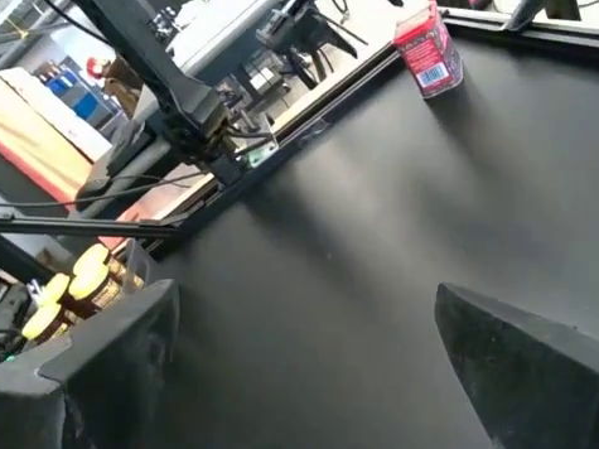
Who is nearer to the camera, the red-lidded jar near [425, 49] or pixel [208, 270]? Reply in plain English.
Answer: The red-lidded jar near [425, 49], by the look of it.
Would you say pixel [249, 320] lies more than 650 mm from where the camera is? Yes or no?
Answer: No.
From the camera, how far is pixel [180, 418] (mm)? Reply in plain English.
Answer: 381 mm, roughly.
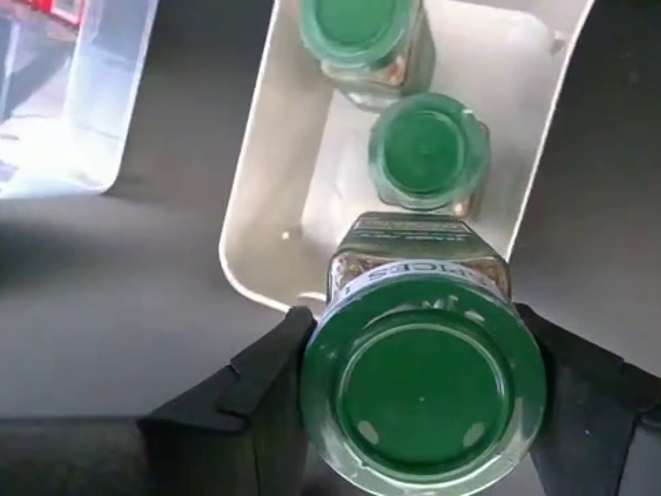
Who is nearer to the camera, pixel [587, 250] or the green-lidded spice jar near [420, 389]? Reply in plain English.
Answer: The green-lidded spice jar near [420, 389], by the look of it.
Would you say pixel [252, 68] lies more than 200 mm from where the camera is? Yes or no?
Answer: Yes.
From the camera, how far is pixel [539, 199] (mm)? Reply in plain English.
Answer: 253 mm, roughly.
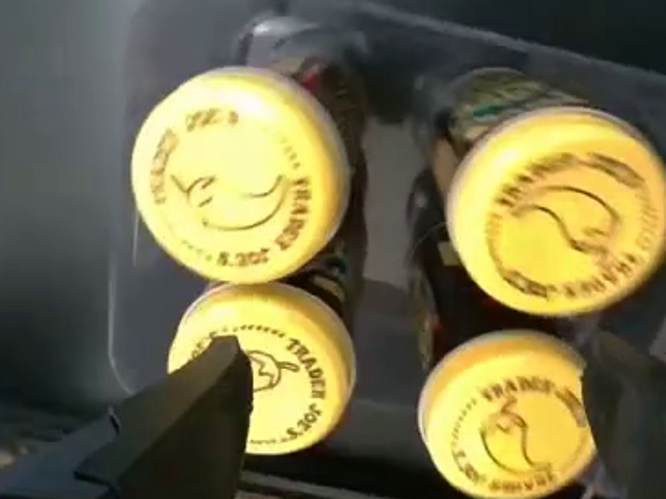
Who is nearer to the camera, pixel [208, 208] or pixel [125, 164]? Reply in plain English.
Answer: Pixel [208, 208], by the look of it.
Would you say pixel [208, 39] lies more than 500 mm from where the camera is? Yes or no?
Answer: No.
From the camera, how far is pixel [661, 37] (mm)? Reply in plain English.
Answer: 219 mm, roughly.
